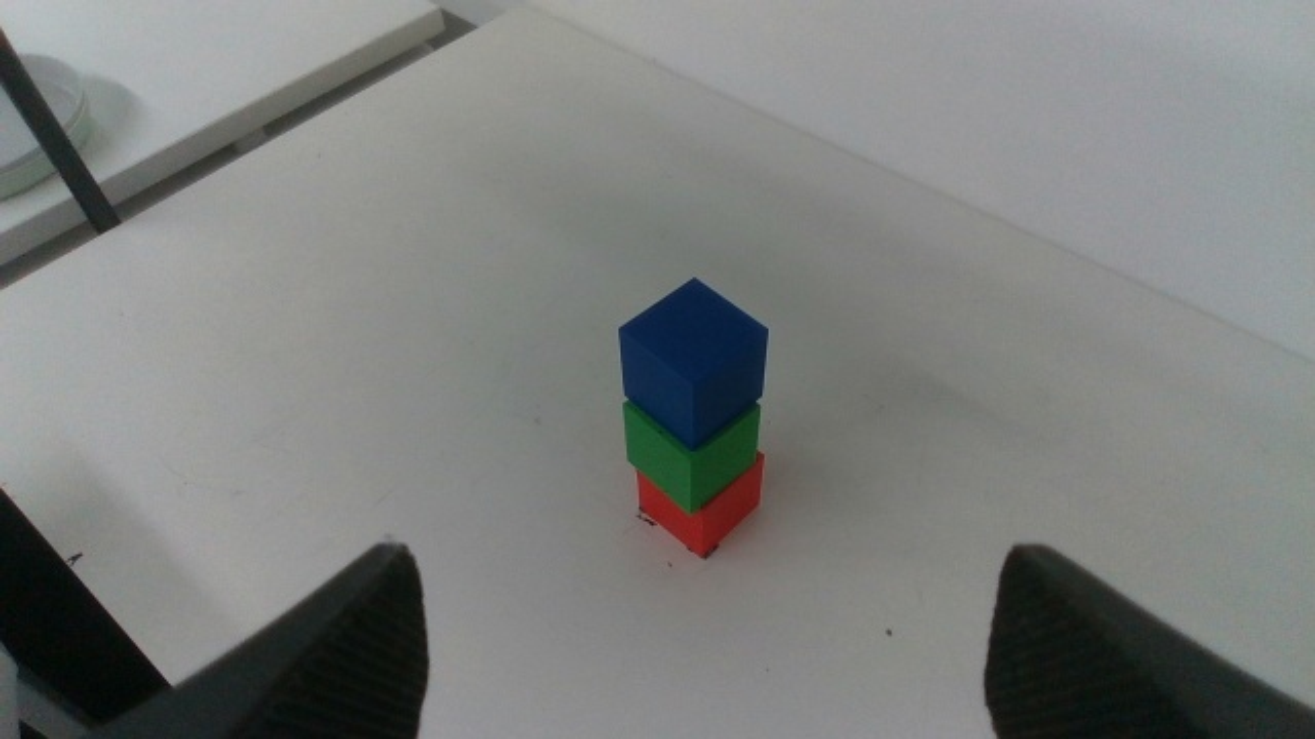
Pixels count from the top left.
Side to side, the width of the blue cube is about 0.065 m.
